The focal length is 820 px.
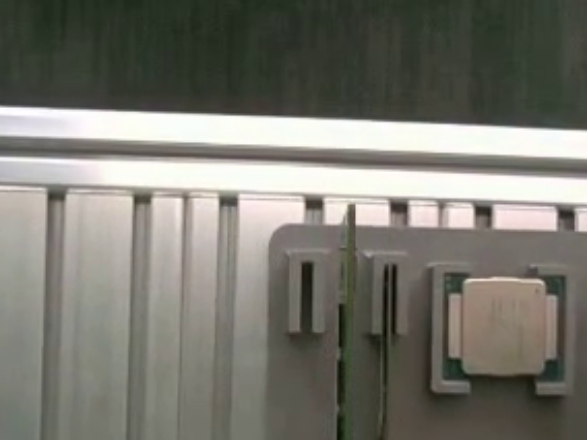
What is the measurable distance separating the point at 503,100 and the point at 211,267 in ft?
3.21

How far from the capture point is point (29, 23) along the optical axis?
1.25 m

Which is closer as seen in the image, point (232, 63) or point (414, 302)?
point (414, 302)

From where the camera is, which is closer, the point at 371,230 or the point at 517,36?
the point at 371,230

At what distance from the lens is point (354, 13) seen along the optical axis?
1.27 metres

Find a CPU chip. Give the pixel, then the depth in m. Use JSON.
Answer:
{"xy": [503, 325], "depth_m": 0.356}

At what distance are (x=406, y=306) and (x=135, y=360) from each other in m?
0.13

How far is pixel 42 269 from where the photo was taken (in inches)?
14.81

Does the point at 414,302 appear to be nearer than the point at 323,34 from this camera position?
Yes

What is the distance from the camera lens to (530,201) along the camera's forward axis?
0.39 m

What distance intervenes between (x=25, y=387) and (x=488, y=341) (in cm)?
21.1

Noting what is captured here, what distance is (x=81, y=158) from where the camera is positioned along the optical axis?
38.8cm

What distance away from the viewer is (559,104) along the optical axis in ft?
4.16

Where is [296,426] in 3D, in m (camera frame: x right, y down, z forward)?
(0.001, 0.094, 0.361)

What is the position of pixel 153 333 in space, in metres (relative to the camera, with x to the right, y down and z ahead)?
(-0.065, 0.053, 0.375)

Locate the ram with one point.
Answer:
[350, 418]

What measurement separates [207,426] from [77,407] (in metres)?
0.06

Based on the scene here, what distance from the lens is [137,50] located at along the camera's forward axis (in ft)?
4.10

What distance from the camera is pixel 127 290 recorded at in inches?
14.84
